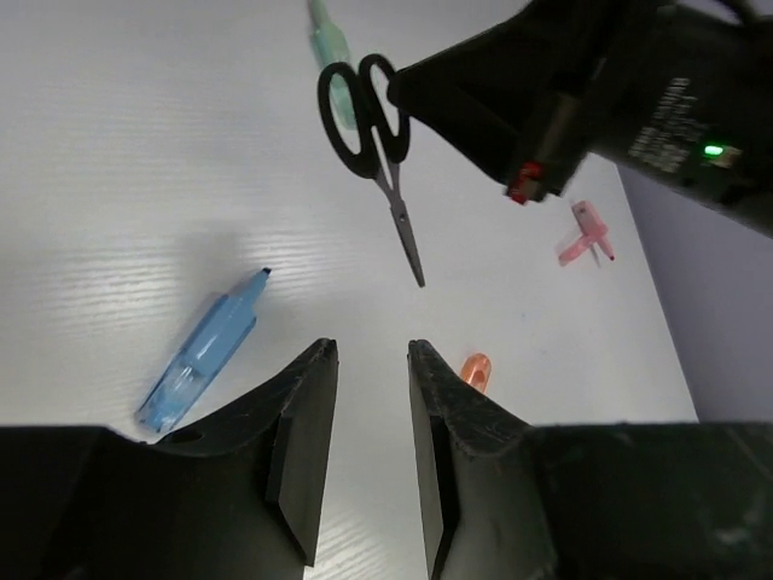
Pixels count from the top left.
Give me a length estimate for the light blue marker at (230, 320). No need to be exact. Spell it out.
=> eleven centimetres
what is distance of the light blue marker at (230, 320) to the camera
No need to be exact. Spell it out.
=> twenty-seven centimetres
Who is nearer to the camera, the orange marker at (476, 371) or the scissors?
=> the scissors
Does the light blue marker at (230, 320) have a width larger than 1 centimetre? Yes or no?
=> yes
